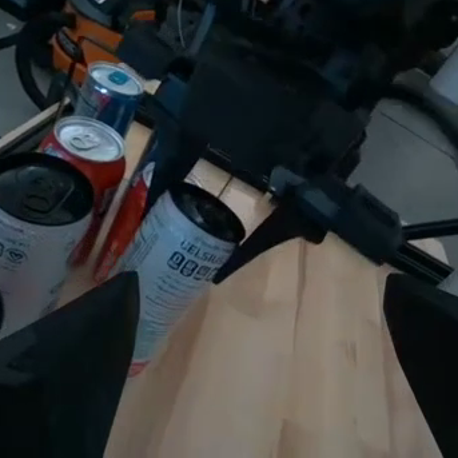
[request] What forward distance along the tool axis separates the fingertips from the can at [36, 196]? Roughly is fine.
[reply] The can at [36, 196] is 5 in ahead.
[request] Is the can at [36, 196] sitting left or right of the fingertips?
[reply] Left, judging by the image.
